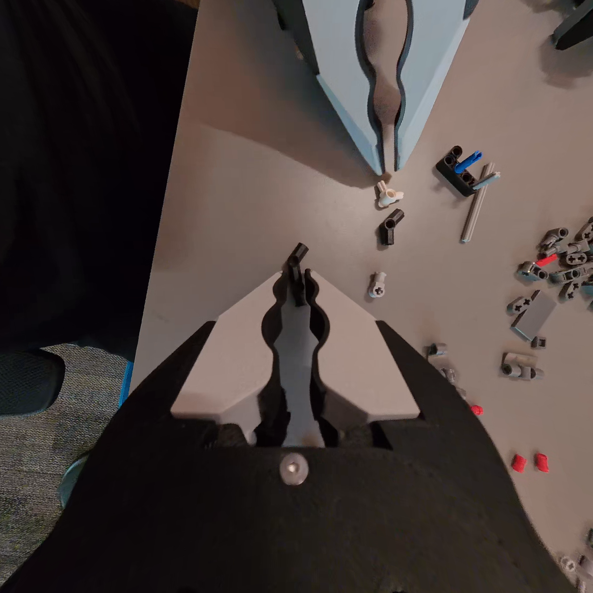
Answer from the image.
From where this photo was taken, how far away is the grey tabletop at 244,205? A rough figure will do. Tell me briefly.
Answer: Roughly 0.16 m.
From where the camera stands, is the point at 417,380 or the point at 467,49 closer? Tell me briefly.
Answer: That would be the point at 417,380.
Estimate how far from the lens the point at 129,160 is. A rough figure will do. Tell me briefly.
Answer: It's 0.19 m away.
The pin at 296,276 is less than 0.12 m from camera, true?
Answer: no
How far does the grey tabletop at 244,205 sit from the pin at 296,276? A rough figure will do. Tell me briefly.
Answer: I'd say 0.06 m.
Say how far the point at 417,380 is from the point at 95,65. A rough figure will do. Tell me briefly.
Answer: My estimate is 0.26 m.
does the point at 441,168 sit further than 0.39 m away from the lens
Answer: no
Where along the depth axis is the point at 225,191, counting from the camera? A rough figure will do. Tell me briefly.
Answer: It's about 0.15 m away.
